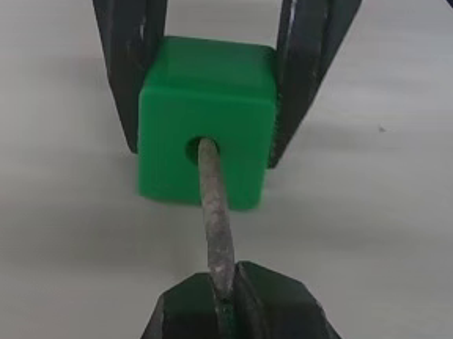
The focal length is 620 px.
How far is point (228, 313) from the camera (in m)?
0.088
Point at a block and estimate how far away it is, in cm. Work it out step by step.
Position in the image: (209, 88)
Opposite edges: (139, 114), (273, 130)
Size in pixels = sqrt((273 - 139)**2 + (130 - 114)**2) = 135 px
Real size ~ 2.8 cm
Distance = focal length * real size / size in pixels = 620 * 2.8 / 135 = 12.9 cm
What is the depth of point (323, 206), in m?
0.148
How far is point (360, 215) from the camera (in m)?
0.145
